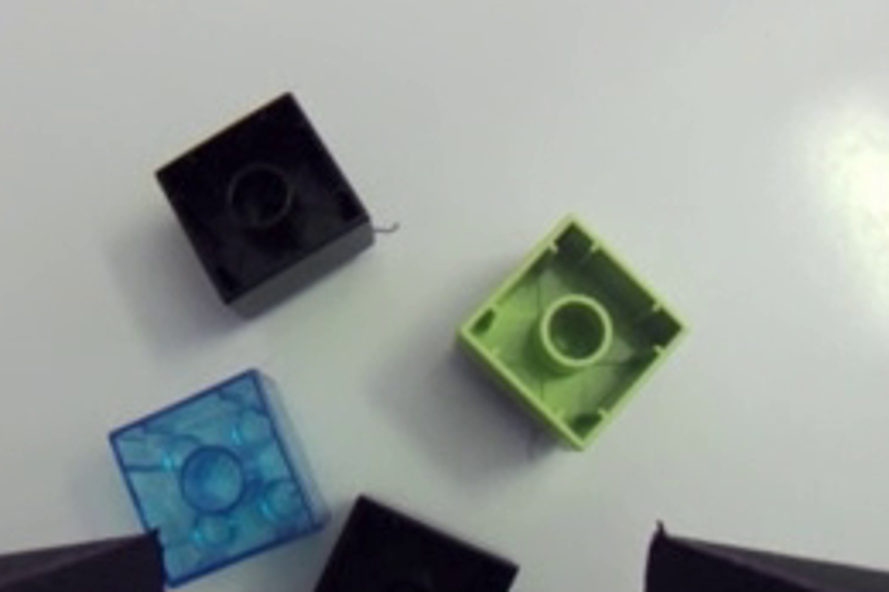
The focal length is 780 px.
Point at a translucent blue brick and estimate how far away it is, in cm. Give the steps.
Position in the image: (217, 477)
Edge pixels: (185, 401), (249, 552)
Size in pixels = √((249 - 185)² + (552 - 401)²) = 164 px
Actual size ≈ 3.0 cm
Depth = focal length × actual size / size in pixels = 780 × 3.0 / 164 = 14.3 cm
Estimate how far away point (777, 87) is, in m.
0.166
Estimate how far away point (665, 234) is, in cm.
16.2
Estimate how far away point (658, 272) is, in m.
0.161
